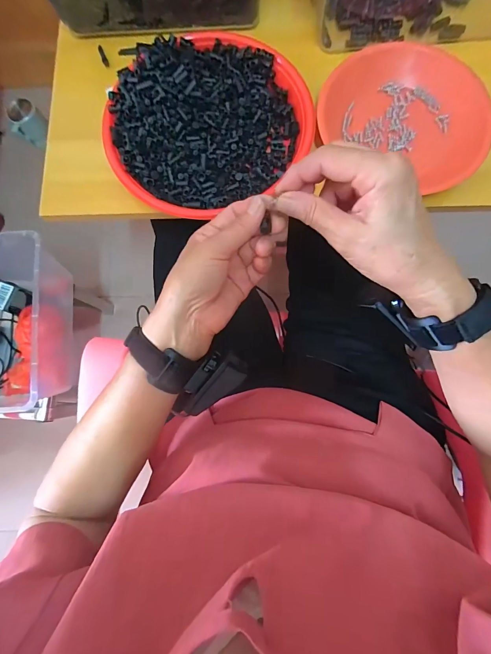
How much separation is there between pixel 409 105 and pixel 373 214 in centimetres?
29.8

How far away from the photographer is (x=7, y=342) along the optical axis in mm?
657

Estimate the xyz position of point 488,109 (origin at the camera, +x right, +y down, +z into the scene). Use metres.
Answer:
(0.277, -0.248, 0.361)

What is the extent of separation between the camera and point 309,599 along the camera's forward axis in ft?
0.59

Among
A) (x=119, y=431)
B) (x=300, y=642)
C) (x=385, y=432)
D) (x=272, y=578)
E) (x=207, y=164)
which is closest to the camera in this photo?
(x=300, y=642)

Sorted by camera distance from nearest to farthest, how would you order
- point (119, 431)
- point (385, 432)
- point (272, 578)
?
point (272, 578) → point (119, 431) → point (385, 432)

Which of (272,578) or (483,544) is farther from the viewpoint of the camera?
(483,544)

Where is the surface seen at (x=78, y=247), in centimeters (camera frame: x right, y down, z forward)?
(-45.1, -21.5, 85.4)

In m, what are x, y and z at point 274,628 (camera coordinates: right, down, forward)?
(0.015, 0.155, 0.163)

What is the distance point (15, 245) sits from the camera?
0.68 meters

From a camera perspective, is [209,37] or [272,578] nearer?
[272,578]

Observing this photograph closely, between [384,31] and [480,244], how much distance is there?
0.82 m

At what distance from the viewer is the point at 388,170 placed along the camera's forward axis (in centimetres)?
19.5

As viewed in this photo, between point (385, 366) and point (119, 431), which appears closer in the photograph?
point (119, 431)

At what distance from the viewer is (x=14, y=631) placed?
179 mm

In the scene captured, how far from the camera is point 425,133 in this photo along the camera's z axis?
1.275ft

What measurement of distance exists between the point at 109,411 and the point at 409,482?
0.879ft

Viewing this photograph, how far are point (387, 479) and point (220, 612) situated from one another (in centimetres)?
17.4

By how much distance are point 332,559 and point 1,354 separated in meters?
0.72

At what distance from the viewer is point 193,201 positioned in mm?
356

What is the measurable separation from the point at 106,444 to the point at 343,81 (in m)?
0.47

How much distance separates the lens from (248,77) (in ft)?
1.26

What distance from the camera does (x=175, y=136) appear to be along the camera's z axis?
36.4 cm
